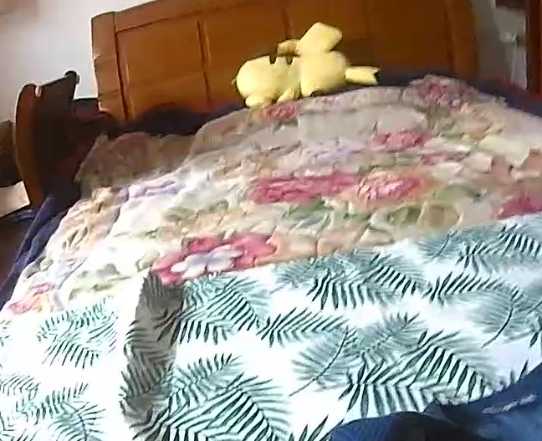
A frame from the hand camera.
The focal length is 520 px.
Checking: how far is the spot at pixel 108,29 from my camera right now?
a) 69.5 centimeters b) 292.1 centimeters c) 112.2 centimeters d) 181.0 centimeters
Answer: d)
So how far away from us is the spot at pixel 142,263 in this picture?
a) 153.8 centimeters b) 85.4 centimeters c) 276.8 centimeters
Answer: b)
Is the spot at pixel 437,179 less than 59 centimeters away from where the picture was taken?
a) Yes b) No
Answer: b)
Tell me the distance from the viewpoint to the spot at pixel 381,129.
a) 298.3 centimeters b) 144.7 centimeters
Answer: b)
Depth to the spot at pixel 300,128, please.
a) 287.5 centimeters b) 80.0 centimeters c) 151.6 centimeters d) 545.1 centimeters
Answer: c)
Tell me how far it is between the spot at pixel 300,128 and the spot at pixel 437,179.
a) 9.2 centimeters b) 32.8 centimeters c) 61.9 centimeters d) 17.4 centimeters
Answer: c)
